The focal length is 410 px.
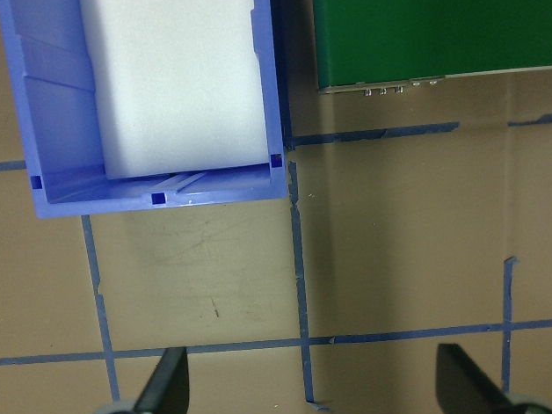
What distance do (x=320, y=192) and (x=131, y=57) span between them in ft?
0.781

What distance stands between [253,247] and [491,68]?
296 mm

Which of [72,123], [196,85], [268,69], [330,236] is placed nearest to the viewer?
[268,69]

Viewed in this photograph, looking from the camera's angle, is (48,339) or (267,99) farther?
(48,339)

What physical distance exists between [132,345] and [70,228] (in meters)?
0.158

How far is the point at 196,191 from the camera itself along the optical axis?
325 millimetres

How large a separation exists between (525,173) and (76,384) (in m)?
0.588

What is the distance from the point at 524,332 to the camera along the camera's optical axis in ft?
1.555

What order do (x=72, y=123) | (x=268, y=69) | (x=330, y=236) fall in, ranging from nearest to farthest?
(x=268, y=69) < (x=72, y=123) < (x=330, y=236)

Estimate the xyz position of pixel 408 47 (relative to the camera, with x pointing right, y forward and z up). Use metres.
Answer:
(0.116, 0.356, 0.139)

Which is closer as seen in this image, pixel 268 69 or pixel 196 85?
pixel 268 69

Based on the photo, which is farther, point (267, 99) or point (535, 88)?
point (535, 88)

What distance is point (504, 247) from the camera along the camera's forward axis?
0.456 m

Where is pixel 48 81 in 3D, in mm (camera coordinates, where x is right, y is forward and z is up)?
(-186, 335, 103)

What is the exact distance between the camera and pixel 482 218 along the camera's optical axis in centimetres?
45.2

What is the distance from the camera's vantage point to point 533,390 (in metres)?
0.487

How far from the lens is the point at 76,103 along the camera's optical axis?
14.78 inches

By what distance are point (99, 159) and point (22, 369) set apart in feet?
1.003

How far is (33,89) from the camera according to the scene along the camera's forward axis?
0.317m

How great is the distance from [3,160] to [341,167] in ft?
1.245

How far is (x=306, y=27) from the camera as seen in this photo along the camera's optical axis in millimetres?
422

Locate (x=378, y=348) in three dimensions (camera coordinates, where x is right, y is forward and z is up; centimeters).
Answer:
(12.3, 48.5, -17.0)

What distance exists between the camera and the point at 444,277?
46.6 cm
